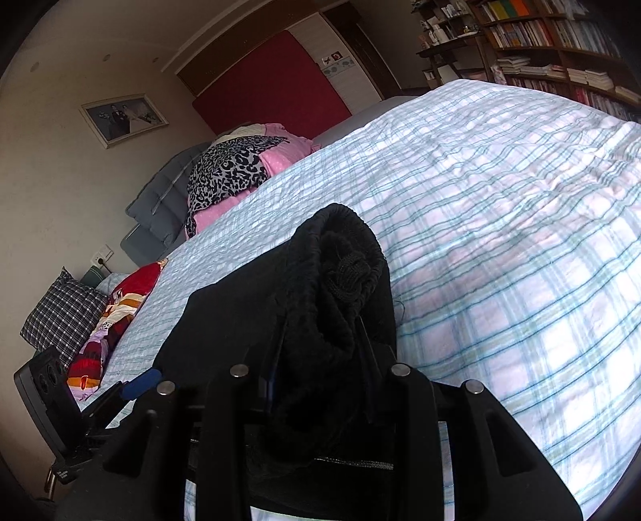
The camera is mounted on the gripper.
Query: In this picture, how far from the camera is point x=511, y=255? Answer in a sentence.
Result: Along the camera's viewing axis, point x=511, y=255 is 5 inches out.
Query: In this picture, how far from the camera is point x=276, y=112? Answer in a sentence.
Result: Along the camera's viewing axis, point x=276, y=112 is 119 inches out.
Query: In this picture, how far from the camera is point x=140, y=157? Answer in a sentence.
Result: Along the camera's viewing axis, point x=140, y=157 is 67 inches out.
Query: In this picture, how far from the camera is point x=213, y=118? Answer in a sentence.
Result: Along the camera's viewing axis, point x=213, y=118 is 121 inches out.
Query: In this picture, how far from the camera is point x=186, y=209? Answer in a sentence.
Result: Along the camera's viewing axis, point x=186, y=209 is 68 inches out.
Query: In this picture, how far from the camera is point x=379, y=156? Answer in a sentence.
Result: Along the camera's viewing axis, point x=379, y=156 is 18 inches out.
